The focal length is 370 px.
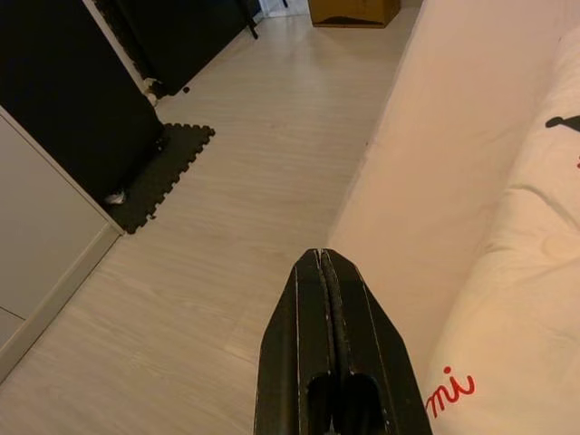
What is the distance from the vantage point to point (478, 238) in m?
0.50

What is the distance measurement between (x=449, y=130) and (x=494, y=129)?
0.224 ft

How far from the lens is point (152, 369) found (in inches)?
37.86

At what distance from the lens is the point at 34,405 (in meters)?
0.96

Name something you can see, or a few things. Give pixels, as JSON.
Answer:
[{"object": "white cabinet", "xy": [46, 236]}]

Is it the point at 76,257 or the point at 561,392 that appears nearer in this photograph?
the point at 561,392

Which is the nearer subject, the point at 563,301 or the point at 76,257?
the point at 563,301

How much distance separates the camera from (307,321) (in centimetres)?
7.7

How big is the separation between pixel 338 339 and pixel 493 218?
0.48 m

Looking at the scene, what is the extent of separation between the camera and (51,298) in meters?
1.12

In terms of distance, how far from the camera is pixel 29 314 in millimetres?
1071

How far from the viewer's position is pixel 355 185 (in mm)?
644

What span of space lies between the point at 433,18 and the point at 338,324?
94.5 centimetres

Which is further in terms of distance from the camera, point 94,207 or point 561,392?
point 94,207

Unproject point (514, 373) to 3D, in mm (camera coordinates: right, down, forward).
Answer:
(187, 134, 322)

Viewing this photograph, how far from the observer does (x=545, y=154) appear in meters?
0.46

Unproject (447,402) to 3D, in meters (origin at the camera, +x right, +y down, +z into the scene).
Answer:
(0.133, 0.164, 0.330)

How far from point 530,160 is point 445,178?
0.414 ft
